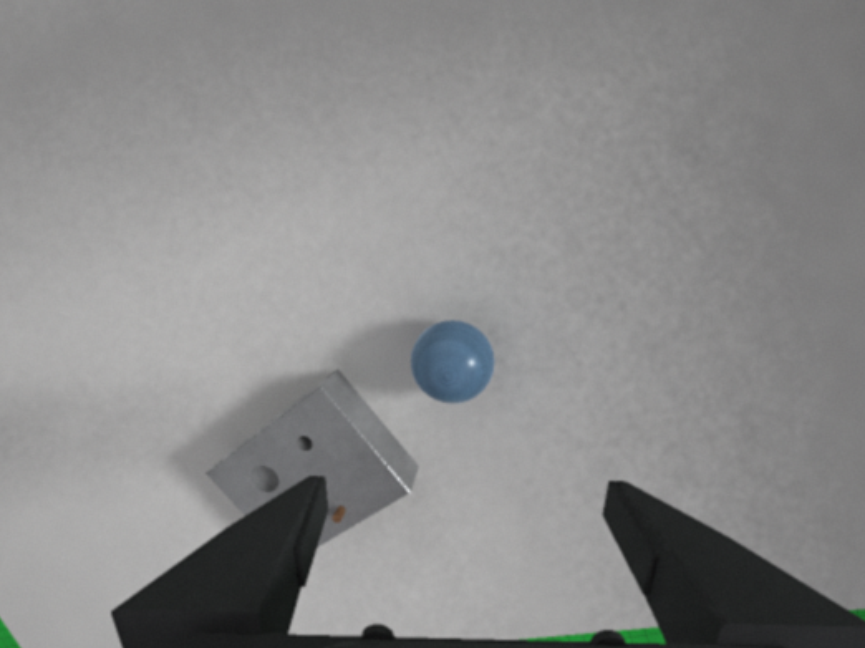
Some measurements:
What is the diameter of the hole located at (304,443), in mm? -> 9 mm.
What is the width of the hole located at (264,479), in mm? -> 17 mm.
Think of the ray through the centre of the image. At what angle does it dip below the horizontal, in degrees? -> 74 degrees.
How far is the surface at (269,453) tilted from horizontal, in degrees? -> 0 degrees.
